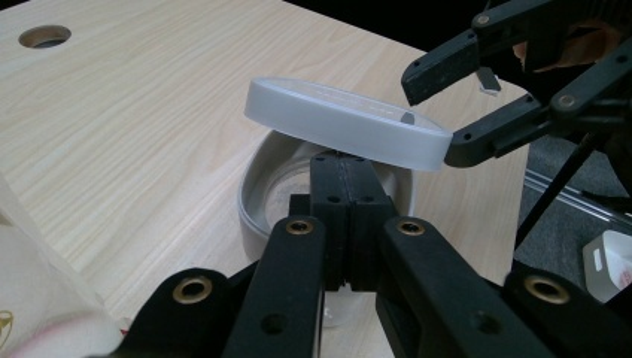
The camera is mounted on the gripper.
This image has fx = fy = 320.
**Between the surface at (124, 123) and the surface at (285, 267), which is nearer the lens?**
surface at (285, 267)

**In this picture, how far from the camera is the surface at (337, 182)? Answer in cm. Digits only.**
9.6

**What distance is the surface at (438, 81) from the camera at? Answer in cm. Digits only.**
16.8

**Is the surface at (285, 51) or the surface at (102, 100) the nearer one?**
surface at (102, 100)

